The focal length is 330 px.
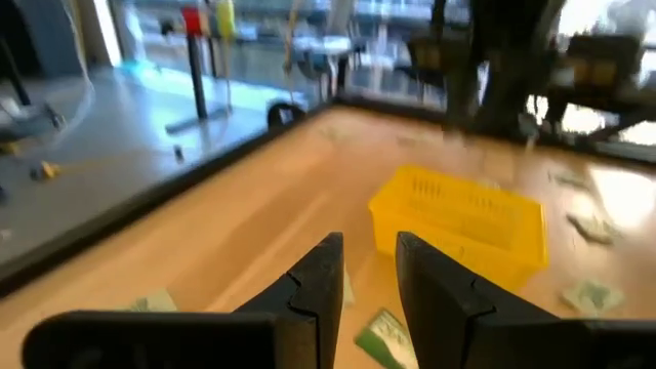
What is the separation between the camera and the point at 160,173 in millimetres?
2107

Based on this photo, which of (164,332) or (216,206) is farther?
(216,206)

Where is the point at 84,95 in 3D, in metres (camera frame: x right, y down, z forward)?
(-2.498, -0.931, 3.324)

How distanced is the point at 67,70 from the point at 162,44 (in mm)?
1006

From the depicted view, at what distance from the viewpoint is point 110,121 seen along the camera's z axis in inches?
110.32

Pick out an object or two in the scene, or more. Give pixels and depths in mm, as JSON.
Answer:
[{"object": "packet", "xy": [385, 335], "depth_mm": 254}, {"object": "tray", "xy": [463, 215], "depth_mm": 374}]

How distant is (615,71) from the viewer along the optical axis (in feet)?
0.788

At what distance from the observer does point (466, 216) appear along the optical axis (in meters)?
0.372

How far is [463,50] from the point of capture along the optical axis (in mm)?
294

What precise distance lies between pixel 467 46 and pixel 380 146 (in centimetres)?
29.8

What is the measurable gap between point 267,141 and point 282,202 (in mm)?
189

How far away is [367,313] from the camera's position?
0.272 meters

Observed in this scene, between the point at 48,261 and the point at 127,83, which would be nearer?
the point at 48,261

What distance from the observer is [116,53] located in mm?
3835

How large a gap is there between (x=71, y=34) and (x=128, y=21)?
573 millimetres

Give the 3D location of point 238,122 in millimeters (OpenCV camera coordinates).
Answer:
(-826, -581, 2948)

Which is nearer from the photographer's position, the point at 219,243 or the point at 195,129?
the point at 219,243

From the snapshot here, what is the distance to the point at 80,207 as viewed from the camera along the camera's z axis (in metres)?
1.756
